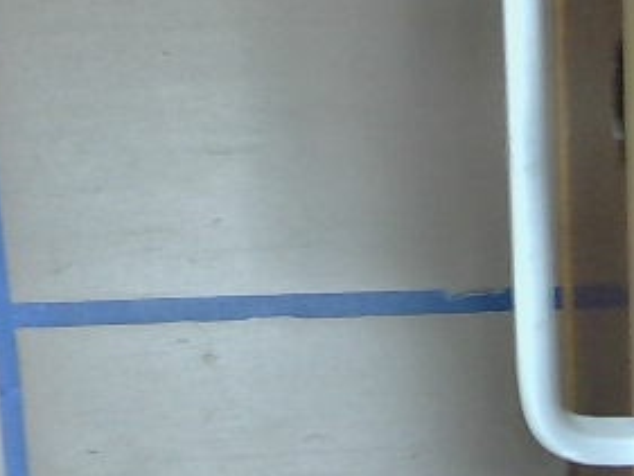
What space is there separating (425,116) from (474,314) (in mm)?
82

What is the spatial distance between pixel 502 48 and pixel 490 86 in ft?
0.050

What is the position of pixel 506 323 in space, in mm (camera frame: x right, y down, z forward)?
(75, 34, 416)

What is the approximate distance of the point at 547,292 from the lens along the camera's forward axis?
0.255 m

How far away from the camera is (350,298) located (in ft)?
1.367

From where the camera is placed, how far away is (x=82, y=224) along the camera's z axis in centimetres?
41.6

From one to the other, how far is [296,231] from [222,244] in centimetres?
3.0

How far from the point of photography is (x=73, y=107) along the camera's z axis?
1.328 ft

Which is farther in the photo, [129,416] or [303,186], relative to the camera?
[129,416]

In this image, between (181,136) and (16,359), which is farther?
(16,359)

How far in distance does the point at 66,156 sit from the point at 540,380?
0.736ft

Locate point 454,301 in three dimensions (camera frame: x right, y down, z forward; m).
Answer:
(0.054, 0.025, 0.414)

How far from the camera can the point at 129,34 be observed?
39.7 cm

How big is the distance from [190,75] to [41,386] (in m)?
0.141

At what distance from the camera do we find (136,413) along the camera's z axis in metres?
0.434

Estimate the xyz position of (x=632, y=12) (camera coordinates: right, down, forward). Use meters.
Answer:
(0.074, -0.053, 0.238)

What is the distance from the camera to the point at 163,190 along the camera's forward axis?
0.411 m

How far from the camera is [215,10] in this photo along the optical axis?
0.392m

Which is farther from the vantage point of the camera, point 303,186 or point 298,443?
point 298,443

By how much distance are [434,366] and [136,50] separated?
0.559 ft

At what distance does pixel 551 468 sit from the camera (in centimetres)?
43.0
